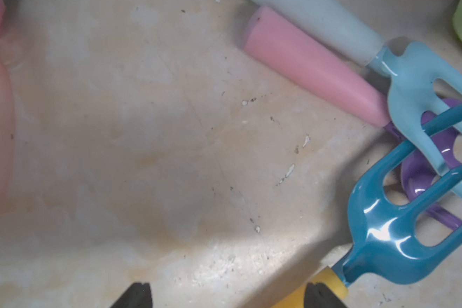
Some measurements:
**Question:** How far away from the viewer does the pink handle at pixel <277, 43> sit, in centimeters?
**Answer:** Its depth is about 13.1 cm.

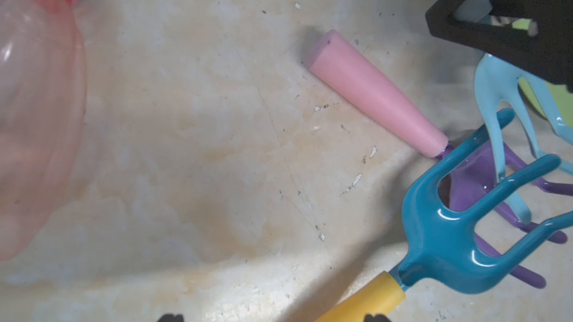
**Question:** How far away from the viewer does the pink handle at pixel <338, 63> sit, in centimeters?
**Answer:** Its depth is about 16.0 cm.

